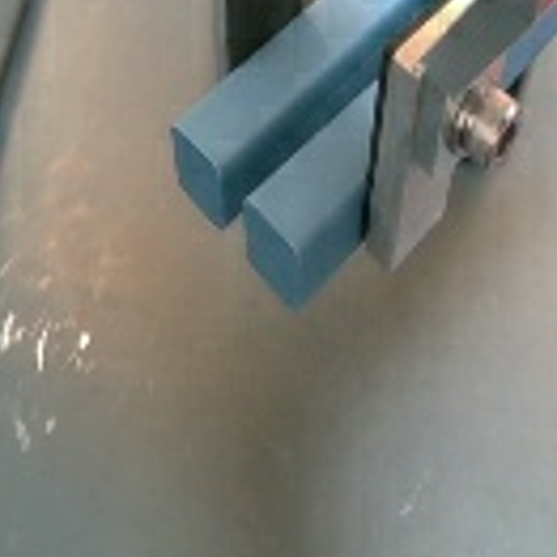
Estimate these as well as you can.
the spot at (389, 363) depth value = 24.4 cm.
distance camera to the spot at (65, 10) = 33.7 cm.
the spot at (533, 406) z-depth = 23.5 cm.
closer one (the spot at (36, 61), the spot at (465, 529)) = The spot at (465, 529).
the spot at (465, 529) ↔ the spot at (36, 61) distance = 24.9 cm.
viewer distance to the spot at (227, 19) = 14.5 cm.
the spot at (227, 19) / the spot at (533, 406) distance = 15.6 cm.
